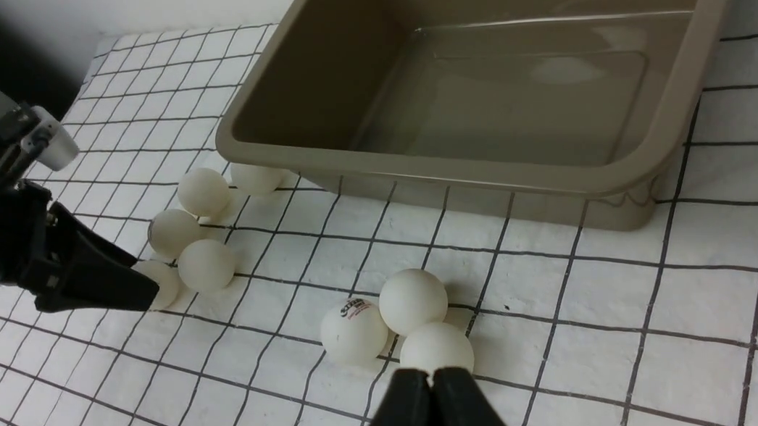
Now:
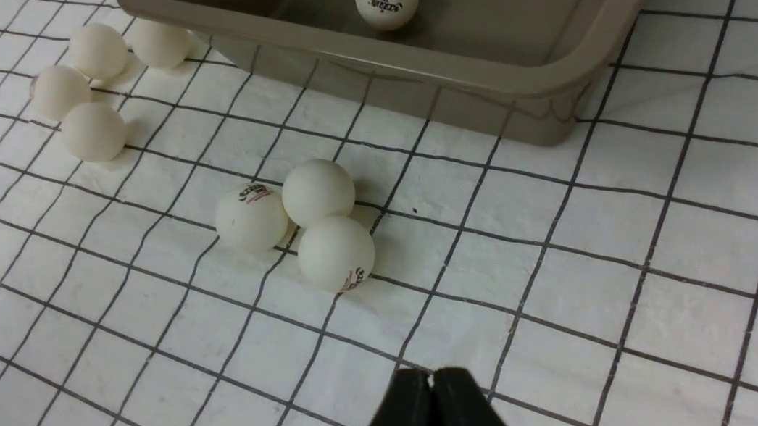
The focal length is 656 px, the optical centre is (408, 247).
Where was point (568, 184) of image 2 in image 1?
[658, 266]
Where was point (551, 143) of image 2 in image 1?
[633, 227]
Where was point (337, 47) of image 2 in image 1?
[417, 170]
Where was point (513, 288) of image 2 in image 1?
[617, 379]
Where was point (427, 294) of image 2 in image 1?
[531, 391]
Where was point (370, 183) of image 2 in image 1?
[460, 285]
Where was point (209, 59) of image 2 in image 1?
[301, 187]
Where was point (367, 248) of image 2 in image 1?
[465, 349]
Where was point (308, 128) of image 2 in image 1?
[395, 239]
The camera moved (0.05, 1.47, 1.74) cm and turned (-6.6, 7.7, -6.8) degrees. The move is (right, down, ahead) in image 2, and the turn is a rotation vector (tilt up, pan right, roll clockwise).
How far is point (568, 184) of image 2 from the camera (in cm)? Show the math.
Same point in image 1: (658, 266)
Lens distortion: small
Corrected for the turn = (658, 266) rotated by (6.6, -7.7, 6.8) degrees = (562, 214)
Parallax in y = 214 − 184 = 30 px
Pixels from centre = 214 − 247 = -33 px
Depth = (focal length × move down − pixels from centre × move ahead) ÷ parallax = (656 × 1.47 − (-33) × 1.74) ÷ 30 = (964.32 − (-57.42)) ÷ 30 = 1021.74 ÷ 30 = 34.1 cm
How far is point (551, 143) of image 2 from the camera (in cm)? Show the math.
Same point in image 1: (633, 227)
Lens distortion: small
Corrected for the turn = (633, 227) rotated by (6.6, -7.7, 6.8) degrees = (545, 174)
Parallax in y = 174 − 143 = 31 px
Pixels from centre = 174 − 247 = -73 px
Depth = (focal length × move down − pixels from centre × move ahead) ÷ parallax = (656 × 1.47 − (-73) × 1.74) ÷ 31 = (964.32 − (-127.02)) ÷ 31 = 1091.34 ÷ 31 = 35.2 cm
